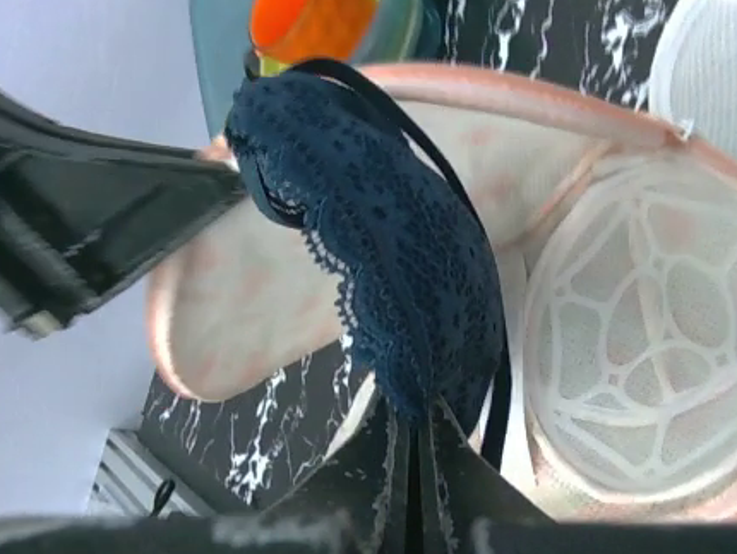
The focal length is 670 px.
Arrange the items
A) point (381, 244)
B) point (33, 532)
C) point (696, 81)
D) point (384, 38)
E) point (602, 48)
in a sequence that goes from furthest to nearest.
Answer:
point (384, 38) > point (602, 48) > point (696, 81) > point (381, 244) > point (33, 532)

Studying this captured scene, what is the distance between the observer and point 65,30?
0.749 metres

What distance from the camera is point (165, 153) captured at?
282 mm

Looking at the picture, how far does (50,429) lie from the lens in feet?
2.671

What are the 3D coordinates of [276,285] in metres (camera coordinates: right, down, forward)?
(-0.044, 0.005, 0.336)

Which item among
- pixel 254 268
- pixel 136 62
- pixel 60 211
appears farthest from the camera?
pixel 136 62

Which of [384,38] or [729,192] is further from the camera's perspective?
[384,38]

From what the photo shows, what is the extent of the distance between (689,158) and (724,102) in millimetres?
105

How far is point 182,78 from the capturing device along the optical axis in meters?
0.829

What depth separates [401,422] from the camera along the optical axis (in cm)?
11.4

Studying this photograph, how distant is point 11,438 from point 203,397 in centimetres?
56.6

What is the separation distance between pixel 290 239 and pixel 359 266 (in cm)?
19.7

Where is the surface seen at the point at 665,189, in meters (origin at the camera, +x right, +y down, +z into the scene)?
(0.134, -0.040, 0.295)

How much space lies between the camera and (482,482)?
0.285ft

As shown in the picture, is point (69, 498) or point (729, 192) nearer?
point (729, 192)

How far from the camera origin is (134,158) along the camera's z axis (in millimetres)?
272

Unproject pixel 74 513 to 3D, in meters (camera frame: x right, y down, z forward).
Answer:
(-0.367, 0.297, 0.851)

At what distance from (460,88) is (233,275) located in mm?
139

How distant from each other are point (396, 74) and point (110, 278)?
13.9 centimetres

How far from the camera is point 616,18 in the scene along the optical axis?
1.444ft

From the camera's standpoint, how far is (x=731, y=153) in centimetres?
35.5

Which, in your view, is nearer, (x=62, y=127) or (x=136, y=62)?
(x=62, y=127)

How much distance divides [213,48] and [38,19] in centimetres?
18.7
